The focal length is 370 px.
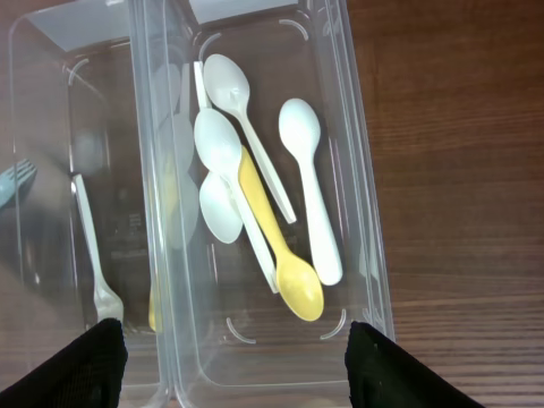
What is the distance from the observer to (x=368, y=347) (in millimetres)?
82

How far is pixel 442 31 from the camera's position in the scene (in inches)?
12.74

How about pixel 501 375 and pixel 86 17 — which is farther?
pixel 86 17

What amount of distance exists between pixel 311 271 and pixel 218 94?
0.17m

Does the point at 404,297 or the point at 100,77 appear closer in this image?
the point at 404,297

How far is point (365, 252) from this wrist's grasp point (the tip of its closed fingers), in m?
0.23

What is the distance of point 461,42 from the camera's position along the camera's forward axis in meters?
0.32

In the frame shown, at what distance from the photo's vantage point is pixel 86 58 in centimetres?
34.8

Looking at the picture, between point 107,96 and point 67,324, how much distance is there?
0.22m

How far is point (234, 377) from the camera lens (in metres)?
0.31

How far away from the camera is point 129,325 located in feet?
1.05

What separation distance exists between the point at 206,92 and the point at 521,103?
0.26m

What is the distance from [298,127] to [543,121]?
0.629 ft

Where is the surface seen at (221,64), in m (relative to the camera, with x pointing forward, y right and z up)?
(0.328, -0.046, 0.126)

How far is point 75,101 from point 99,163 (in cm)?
7.0

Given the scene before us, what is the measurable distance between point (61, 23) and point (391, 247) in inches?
14.85

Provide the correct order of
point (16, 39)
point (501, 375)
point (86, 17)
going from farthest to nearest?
point (16, 39) > point (86, 17) > point (501, 375)

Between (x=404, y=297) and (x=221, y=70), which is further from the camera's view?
(x=221, y=70)

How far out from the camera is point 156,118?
0.33m

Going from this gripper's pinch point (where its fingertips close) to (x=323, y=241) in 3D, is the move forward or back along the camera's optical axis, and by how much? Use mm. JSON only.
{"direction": "forward", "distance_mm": 209}

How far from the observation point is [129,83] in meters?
0.34

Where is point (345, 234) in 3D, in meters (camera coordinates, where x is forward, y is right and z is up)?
(0.315, 0.060, -0.025)

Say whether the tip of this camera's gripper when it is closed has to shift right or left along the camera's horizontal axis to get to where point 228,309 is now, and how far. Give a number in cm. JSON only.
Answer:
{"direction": "left", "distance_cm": 2.8}

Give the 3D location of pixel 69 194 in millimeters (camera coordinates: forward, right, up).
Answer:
(336, -195, 9)

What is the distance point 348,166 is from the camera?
0.32 m

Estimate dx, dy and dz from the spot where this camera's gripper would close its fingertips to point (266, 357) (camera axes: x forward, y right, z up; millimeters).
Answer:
(216, 5, -95)

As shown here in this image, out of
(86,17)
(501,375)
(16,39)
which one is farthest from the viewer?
(16,39)
